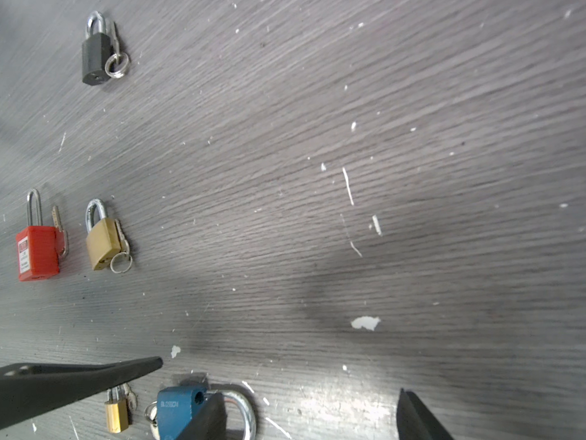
**Question:** Turning the picture 90 degrees anticlockwise into portrait, which half would hold the red padlock near (42,243), the top or bottom?
**Answer:** bottom

**Question:** Pulling the black padlock near (98,40) to centre it in the picture: is the leading edge its right or left side?
**Answer:** right

**Question:** Pushing the shackle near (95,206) leftward: does that bring it nearer the image centre?
**Answer:** no

